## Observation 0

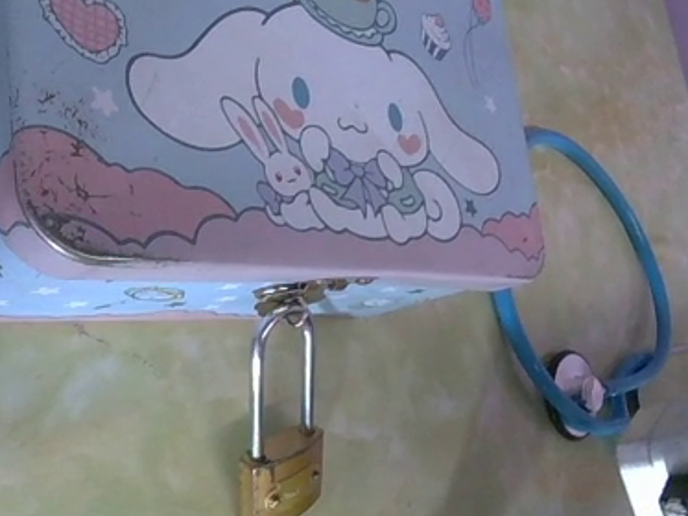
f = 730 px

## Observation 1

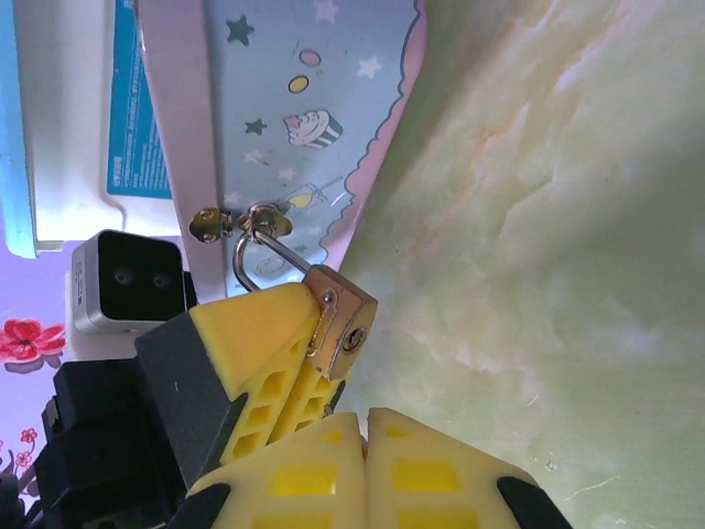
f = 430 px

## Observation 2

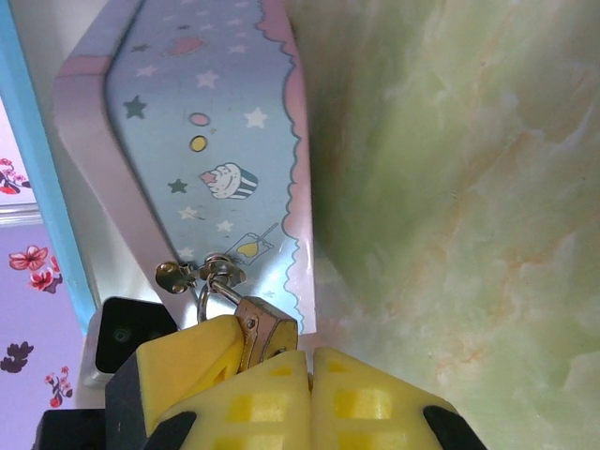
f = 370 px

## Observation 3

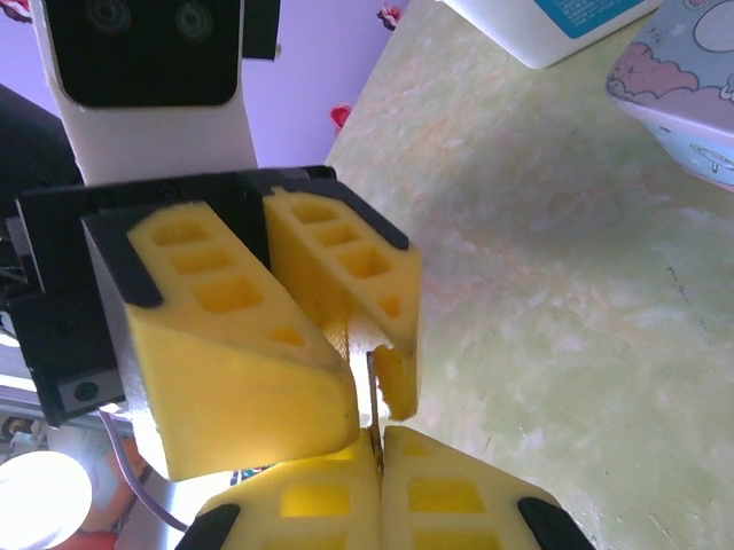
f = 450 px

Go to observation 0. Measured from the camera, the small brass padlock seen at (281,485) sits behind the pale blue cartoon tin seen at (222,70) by 5.0 cm.
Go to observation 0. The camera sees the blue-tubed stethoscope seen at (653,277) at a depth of 46.7 cm.
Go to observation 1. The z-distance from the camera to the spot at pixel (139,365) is 15.9 cm.
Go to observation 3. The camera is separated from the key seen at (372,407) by 8.8 cm.
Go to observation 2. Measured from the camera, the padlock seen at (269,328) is 11.3 cm away.
